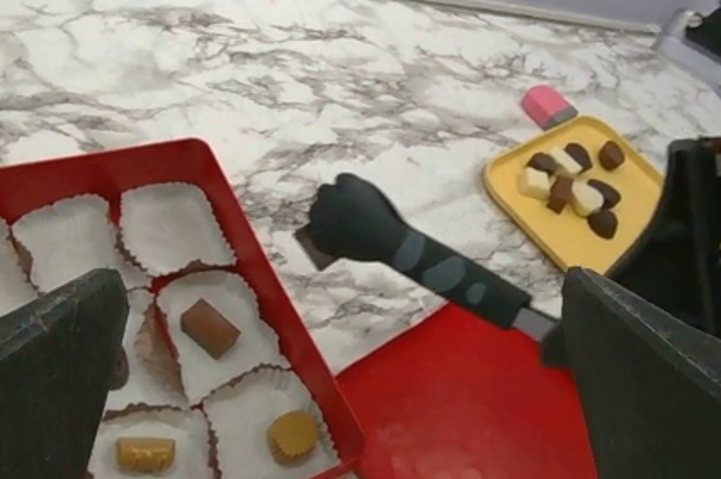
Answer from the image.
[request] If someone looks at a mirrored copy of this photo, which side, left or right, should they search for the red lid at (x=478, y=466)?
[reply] left
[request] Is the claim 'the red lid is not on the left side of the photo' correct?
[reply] yes
